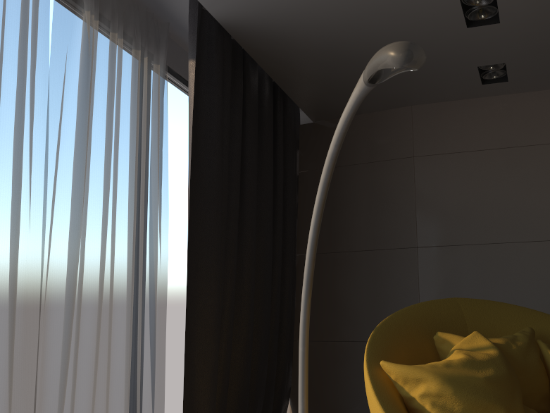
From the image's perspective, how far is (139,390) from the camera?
3.37 meters

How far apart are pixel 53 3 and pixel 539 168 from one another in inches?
128

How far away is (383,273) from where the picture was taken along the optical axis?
4.68m

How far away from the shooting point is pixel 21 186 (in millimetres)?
2577

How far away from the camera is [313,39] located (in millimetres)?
3586

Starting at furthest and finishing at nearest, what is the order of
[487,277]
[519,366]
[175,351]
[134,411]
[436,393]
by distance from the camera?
[487,277]
[175,351]
[134,411]
[519,366]
[436,393]

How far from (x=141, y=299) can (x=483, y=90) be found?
2759 mm

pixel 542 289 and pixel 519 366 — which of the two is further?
pixel 542 289

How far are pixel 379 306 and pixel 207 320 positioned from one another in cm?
175

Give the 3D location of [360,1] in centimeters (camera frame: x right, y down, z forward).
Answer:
(44, -104, 313)

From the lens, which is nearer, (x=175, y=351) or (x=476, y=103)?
(x=175, y=351)

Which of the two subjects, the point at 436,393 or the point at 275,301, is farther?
the point at 275,301

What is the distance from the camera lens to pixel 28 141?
8.78 feet

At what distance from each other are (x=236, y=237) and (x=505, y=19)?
6.56ft

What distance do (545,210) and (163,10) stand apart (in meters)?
2.86

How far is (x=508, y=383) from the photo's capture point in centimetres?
245

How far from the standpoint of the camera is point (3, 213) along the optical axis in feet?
8.34

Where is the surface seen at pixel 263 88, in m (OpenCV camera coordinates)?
(-0.08, -0.84, 4.47)

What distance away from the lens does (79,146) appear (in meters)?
2.96

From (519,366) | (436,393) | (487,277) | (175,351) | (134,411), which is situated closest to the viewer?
(436,393)

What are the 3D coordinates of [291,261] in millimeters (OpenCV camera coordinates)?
(133, 421, 4789)

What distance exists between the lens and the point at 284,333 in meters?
4.72

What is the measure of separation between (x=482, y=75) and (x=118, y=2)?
240 cm
